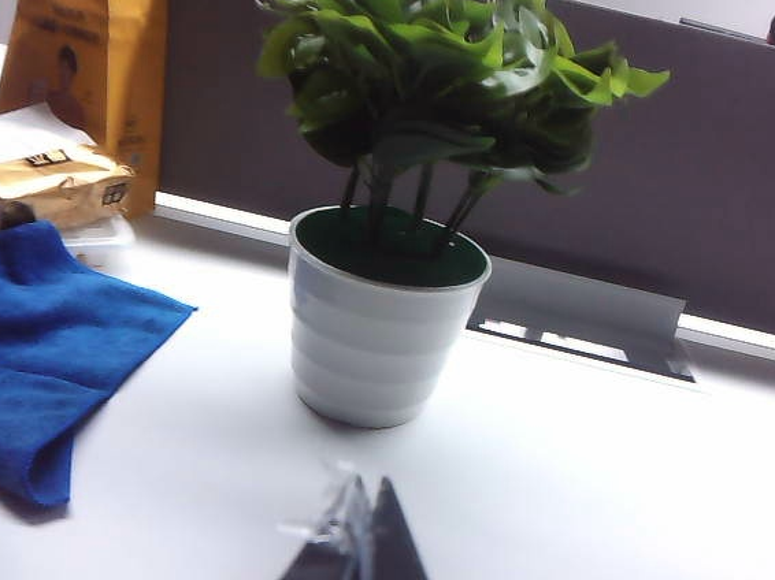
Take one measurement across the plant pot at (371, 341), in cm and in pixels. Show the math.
Real span ≈ 12.0 cm
Opposite edges: (292, 303), (453, 341)
Apparent span = √((453 − 292)² + (341 − 303)²) = 165 px
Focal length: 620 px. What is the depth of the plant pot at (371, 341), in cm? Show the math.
Depth = focal length × real span ÷ apparent span = 620 × 12.0 ÷ 165 = 45.1 cm
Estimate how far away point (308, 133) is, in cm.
39.2
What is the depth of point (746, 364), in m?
0.73
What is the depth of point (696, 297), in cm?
76.6
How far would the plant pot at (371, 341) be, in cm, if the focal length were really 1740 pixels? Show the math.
Depth = focal length × real span ÷ apparent span = 1740 × 12.0 ÷ 165 = 126.5 cm
